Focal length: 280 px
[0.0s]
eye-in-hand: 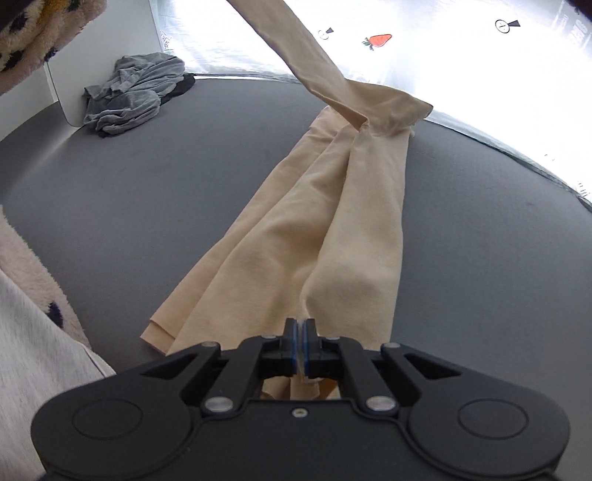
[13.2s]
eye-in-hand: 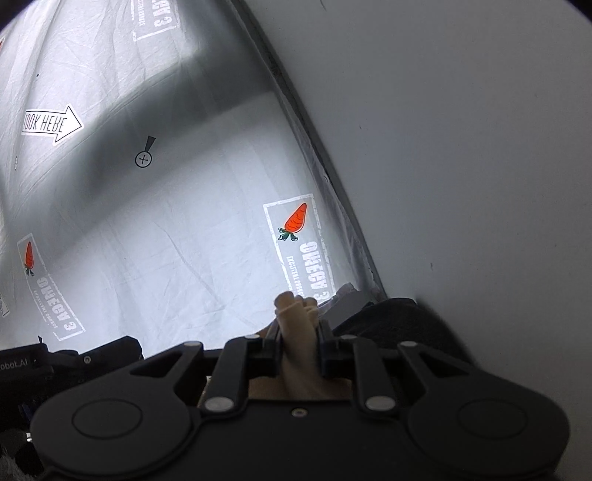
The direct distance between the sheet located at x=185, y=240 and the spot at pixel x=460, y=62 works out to 423mm.
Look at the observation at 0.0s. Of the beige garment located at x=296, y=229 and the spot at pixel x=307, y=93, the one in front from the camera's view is the beige garment located at x=296, y=229.
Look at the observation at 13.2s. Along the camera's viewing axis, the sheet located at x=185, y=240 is 414mm out.
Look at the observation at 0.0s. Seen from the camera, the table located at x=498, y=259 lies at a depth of 282mm.
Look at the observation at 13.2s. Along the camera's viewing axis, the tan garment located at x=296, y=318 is 122mm out.
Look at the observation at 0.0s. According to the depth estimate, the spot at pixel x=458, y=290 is 255mm from the camera.
